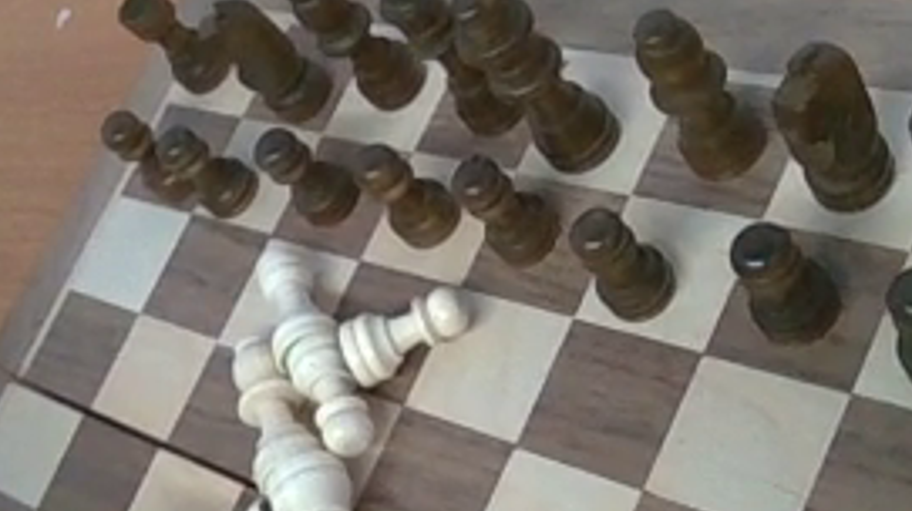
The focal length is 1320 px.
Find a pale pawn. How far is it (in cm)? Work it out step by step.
Position in the image: (371, 341)
Edge pixels: (344, 360), (465, 300)
Apparent size = sqrt((465 - 344)^2 + (360 - 300)^2) = 135 px
Actual size: about 2.9 cm
Distance = focal length * actual size / apparent size = 1320 * 2.9 / 135 = 28.4 cm
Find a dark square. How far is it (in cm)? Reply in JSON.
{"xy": [910, 485], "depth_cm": 22.7}
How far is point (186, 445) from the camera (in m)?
0.318
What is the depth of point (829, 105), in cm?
22.8
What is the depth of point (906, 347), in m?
0.226
